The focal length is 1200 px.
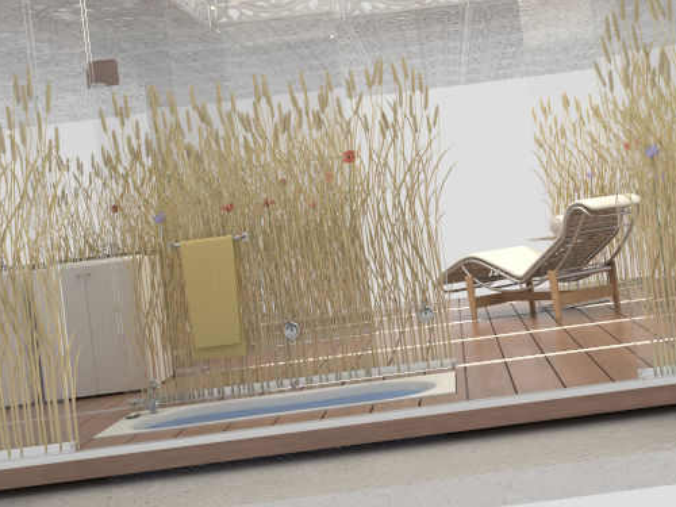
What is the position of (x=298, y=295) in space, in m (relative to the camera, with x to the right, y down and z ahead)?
(-0.21, 0.22, 6.61)

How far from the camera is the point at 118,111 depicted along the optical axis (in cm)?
666

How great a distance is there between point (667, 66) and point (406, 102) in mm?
1739

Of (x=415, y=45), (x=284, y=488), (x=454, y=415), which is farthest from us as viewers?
(x=415, y=45)

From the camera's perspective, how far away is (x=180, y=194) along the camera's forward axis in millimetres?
6645

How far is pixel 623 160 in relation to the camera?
5.19m

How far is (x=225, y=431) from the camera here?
17.9ft

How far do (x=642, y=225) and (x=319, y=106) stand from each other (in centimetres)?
210

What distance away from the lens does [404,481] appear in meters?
4.69

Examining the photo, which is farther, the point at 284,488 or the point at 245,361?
the point at 245,361

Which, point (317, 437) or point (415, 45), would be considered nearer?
point (317, 437)

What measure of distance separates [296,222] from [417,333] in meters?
0.89

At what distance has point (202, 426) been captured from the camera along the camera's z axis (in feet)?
18.8

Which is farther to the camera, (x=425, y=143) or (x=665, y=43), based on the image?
(x=425, y=143)

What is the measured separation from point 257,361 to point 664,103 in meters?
2.69

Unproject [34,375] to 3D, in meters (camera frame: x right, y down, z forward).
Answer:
(-1.31, 0.52, 5.46)

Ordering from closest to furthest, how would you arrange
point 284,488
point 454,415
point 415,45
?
point 284,488
point 454,415
point 415,45

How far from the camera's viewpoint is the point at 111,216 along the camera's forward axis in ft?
21.9

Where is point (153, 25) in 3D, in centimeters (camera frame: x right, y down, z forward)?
(-100, -125, 662)

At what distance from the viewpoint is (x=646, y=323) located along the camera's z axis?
17.1ft

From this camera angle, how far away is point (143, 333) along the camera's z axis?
669cm

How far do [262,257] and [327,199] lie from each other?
47 cm

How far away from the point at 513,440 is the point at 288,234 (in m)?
1.96
